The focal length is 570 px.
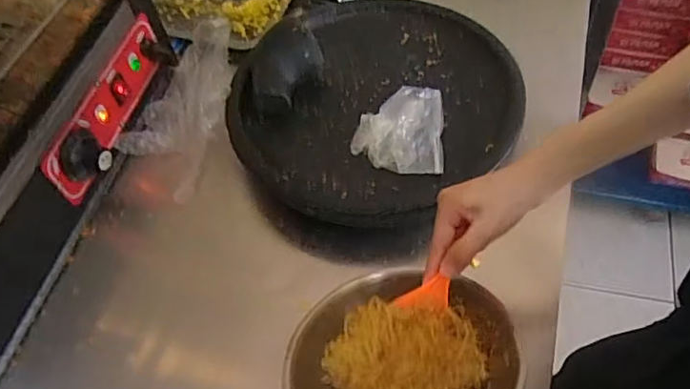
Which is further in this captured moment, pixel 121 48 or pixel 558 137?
pixel 121 48

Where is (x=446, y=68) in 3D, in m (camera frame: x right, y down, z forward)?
(0.130, -0.160, 0.715)

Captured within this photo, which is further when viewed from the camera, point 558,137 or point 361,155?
point 361,155

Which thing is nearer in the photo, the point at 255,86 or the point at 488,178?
the point at 488,178

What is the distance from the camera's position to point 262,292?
0.68 m

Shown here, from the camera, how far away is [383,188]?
2.003 feet

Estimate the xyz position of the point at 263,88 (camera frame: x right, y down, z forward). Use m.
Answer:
(-0.091, -0.122, 0.677)

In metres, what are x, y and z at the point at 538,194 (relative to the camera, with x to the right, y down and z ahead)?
(0.159, 0.000, 0.448)

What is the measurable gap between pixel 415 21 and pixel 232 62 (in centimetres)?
27.4

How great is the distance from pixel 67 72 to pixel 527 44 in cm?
98.8

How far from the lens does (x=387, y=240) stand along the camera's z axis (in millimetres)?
625

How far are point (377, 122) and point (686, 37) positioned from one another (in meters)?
1.02

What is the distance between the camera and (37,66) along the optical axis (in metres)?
0.64

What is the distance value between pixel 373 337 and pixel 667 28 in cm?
119.5

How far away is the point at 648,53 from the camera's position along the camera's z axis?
132.3 centimetres

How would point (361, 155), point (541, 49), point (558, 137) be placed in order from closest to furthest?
point (558, 137), point (361, 155), point (541, 49)

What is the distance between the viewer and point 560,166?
0.44 meters

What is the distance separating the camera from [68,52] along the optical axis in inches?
26.28

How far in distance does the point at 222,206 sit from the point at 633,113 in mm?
466

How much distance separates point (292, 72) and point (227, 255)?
22.7cm

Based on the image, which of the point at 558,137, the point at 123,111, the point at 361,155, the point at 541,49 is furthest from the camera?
the point at 541,49

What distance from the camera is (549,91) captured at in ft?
4.60

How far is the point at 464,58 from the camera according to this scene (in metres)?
0.71
